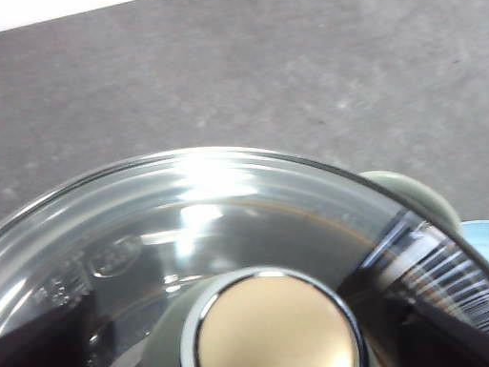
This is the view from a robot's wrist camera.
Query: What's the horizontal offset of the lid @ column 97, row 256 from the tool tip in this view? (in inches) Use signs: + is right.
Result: -2.5
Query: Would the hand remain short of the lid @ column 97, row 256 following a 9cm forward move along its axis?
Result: No.
